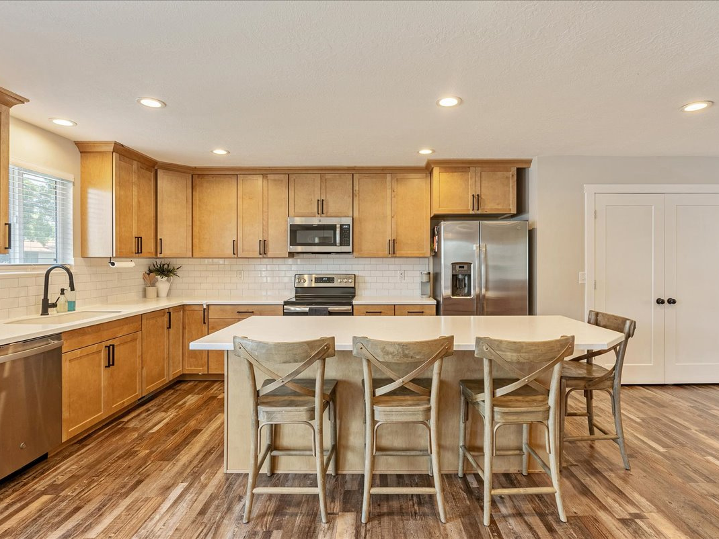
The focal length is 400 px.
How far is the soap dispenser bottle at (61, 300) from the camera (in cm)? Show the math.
Edge pixels: (61, 288), (61, 312)
True size ≈ 20.6 cm
Apparent size = 312 - 288 = 24 px
Distance = focal length × true size / apparent size = 400 × 20.6 / 24 = 343.3 cm
